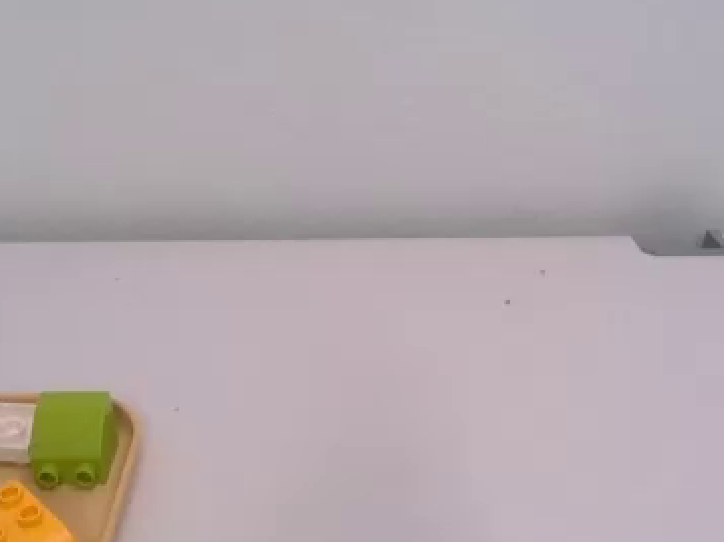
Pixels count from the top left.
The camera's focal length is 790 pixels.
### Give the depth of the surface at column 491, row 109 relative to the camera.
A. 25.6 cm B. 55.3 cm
B

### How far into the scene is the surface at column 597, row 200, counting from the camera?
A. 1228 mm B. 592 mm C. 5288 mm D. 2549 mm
B

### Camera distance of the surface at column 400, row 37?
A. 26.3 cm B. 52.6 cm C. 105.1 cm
B

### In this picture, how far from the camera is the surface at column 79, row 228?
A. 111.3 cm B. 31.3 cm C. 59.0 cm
C

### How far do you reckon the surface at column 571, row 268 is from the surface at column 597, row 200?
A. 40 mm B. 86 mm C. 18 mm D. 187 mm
B

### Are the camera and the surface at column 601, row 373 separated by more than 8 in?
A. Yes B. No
A

